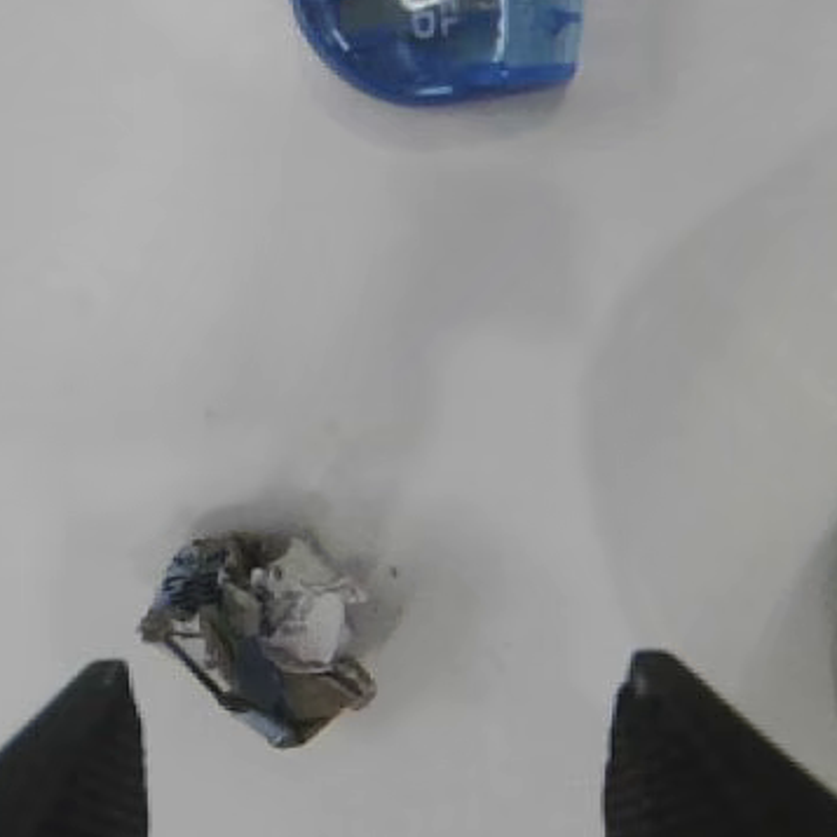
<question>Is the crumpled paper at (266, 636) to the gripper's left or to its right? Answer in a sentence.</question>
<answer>Relative to my fingers, the crumpled paper at (266, 636) is on my left.</answer>
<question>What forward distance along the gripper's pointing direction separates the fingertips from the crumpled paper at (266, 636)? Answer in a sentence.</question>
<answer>The remaining forward travel before the fingers are even with the crumpled paper at (266, 636) is 2.1 inches.</answer>
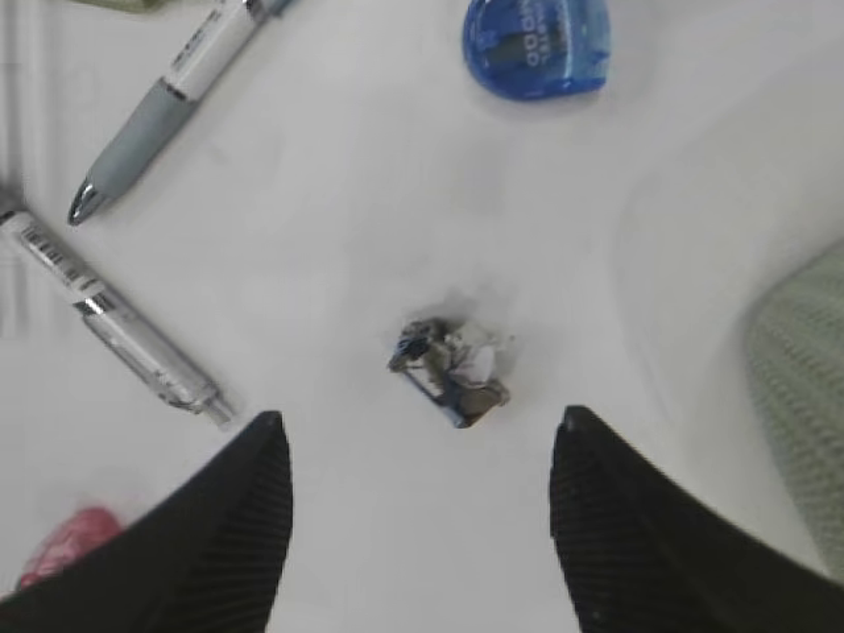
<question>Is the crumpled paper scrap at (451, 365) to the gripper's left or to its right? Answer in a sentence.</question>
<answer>Relative to my fingers, the crumpled paper scrap at (451, 365) is on my right.</answer>
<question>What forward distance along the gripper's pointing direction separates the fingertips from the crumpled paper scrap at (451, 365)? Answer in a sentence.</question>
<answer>The remaining forward travel before the fingers are even with the crumpled paper scrap at (451, 365) is 2.8 inches.</answer>
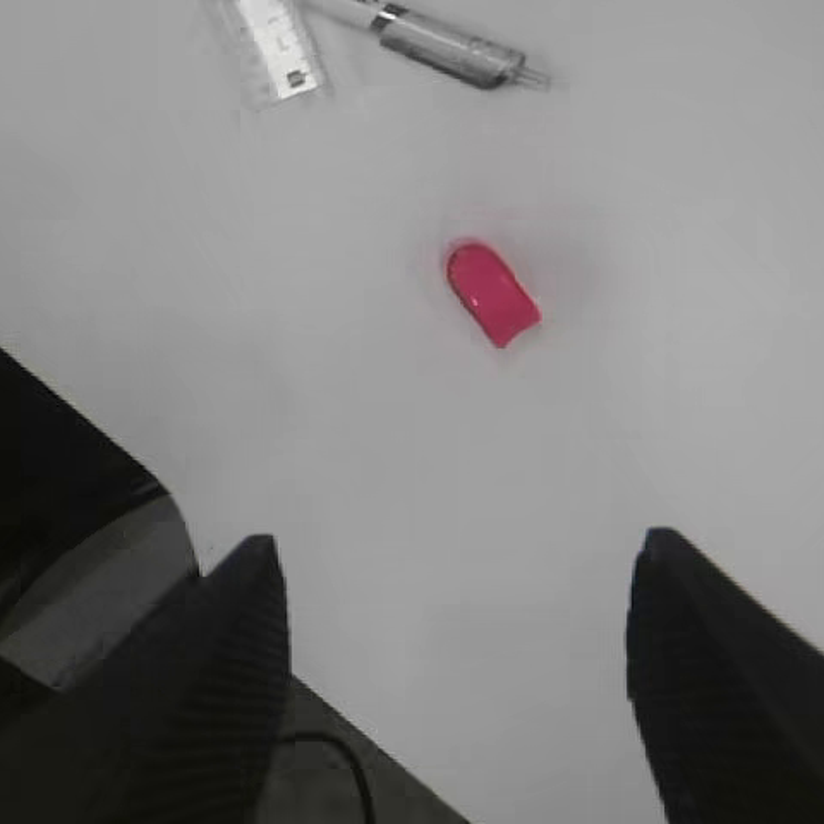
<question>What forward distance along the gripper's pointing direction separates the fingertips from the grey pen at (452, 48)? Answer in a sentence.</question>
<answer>The remaining forward travel before the fingers are even with the grey pen at (452, 48) is 8.2 inches.</answer>
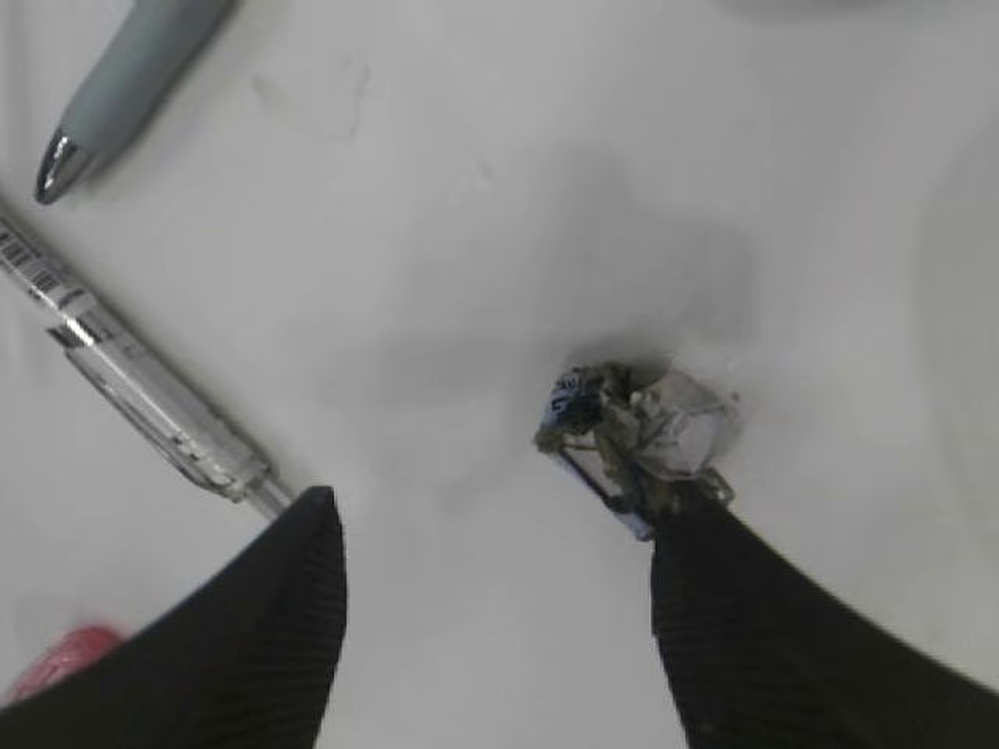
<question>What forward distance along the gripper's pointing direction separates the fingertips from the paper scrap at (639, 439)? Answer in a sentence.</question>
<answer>The remaining forward travel before the fingers are even with the paper scrap at (639, 439) is 0.9 inches.</answer>
